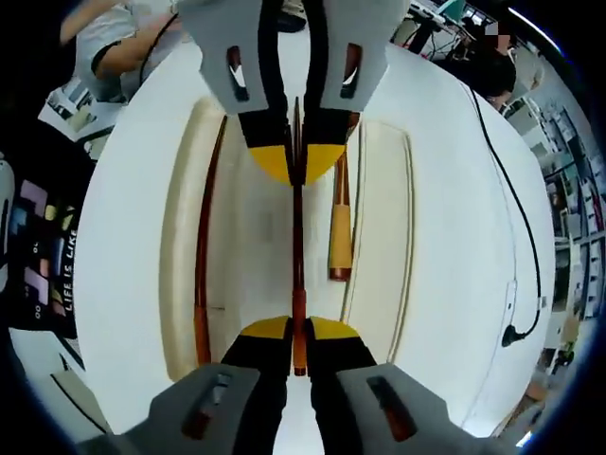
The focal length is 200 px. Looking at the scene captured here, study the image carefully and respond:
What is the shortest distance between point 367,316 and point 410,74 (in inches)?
13.40

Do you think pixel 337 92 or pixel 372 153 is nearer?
pixel 337 92

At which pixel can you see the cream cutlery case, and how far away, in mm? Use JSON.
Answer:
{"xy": [383, 237], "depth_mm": 149}

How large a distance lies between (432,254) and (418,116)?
0.545 ft

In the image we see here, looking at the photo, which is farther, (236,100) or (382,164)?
(382,164)

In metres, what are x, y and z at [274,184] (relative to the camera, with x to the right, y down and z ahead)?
(-0.020, -0.032, 0.147)

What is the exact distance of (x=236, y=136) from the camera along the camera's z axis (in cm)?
15.1

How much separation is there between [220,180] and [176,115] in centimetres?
10.4

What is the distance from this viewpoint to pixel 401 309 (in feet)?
0.453

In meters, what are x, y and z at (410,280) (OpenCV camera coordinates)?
(0.090, 0.044, 0.144)

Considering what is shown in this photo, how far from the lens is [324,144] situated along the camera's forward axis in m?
0.099

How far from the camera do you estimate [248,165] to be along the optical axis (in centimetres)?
14.7

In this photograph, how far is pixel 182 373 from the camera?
0.102 metres

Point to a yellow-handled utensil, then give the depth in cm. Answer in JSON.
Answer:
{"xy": [339, 232], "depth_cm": 13.9}

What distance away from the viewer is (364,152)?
16.2 cm

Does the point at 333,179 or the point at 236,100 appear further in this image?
the point at 333,179

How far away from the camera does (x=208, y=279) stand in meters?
0.127

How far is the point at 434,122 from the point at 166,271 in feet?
1.076

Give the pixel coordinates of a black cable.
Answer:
(532, 237)

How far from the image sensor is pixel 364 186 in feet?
0.508
